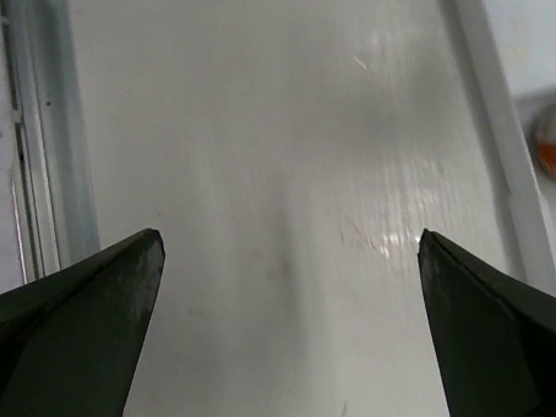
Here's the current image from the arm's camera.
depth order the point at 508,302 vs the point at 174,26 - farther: The point at 174,26.
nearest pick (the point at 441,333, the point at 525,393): The point at 525,393.
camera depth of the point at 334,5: 302 mm.
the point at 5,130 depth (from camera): 308 mm.
